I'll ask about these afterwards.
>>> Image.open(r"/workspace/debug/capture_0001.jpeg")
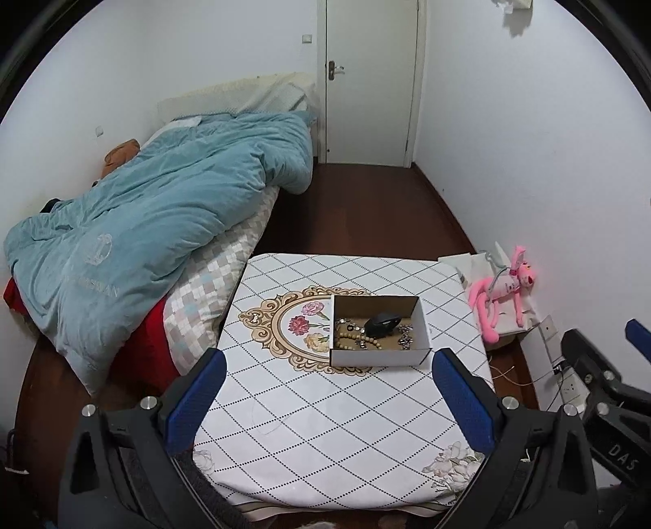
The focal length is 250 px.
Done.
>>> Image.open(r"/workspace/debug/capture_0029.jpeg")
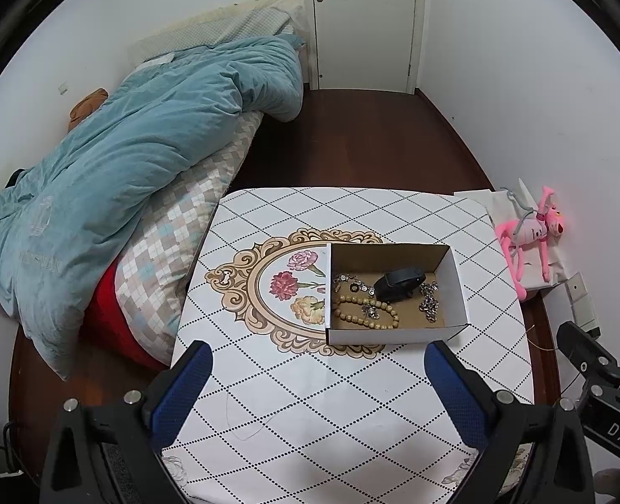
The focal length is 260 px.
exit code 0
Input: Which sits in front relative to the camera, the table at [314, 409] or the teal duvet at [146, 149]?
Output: The table.
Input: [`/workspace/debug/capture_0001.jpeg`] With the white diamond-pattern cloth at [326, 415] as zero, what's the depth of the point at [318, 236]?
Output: 42.6 in.
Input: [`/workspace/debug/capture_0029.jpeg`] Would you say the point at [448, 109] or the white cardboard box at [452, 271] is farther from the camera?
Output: The point at [448, 109].
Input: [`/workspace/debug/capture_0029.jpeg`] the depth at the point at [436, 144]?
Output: 54.7 in.
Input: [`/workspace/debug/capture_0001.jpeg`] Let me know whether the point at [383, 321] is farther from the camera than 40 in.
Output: No.
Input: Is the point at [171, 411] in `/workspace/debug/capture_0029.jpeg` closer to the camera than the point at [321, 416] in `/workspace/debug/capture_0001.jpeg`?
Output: Yes.
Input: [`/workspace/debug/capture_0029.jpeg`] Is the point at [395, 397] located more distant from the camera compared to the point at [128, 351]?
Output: No.
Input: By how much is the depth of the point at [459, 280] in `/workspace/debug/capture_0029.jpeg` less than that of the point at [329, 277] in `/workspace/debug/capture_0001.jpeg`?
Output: 12.4 in.
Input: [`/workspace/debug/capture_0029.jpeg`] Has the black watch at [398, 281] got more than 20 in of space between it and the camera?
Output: No.
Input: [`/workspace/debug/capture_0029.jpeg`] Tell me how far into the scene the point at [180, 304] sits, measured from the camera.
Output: 16.0 in.
